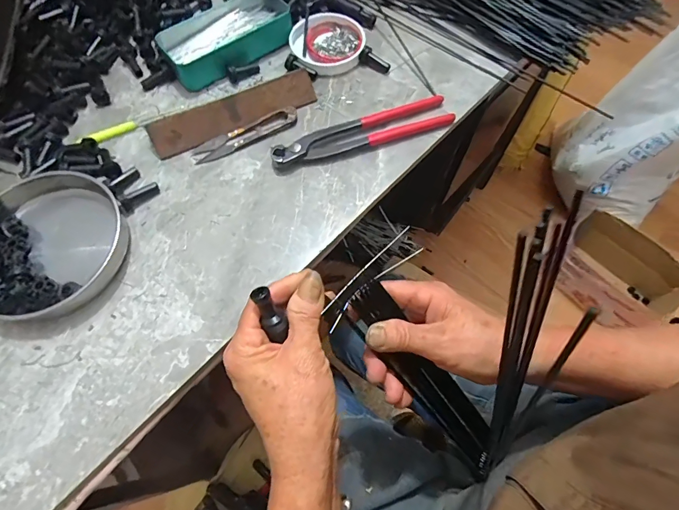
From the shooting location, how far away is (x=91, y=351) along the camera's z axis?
325mm

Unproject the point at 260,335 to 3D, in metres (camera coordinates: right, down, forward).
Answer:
(-0.052, 0.053, 0.254)

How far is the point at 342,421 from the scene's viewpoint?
1.588ft

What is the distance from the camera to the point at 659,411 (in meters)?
0.224

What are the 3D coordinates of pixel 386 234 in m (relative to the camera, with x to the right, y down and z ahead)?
(0.144, -0.062, 1.171)

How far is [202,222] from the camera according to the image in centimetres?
37.6

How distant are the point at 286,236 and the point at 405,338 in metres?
0.152

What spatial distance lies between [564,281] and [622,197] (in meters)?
0.300

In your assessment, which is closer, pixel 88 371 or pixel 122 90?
pixel 88 371

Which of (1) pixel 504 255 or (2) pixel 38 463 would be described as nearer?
(2) pixel 38 463

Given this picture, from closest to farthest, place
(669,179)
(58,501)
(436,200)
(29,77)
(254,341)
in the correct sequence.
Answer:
1. (254,341)
2. (58,501)
3. (29,77)
4. (436,200)
5. (669,179)

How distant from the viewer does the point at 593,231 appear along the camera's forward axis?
114.1cm

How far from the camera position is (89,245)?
0.377 meters

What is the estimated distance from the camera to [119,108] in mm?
445

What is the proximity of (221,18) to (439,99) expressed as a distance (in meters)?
0.290

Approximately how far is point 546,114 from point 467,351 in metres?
1.056

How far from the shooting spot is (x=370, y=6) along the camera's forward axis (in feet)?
1.640

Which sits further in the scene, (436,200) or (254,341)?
(436,200)

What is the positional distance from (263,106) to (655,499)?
1.461 feet

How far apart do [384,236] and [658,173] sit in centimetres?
79.1

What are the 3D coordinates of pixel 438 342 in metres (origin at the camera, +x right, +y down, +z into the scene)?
(0.070, 0.062, 0.272)

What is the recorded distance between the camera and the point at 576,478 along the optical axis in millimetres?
240

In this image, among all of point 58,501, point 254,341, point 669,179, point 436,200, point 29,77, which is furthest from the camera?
point 669,179
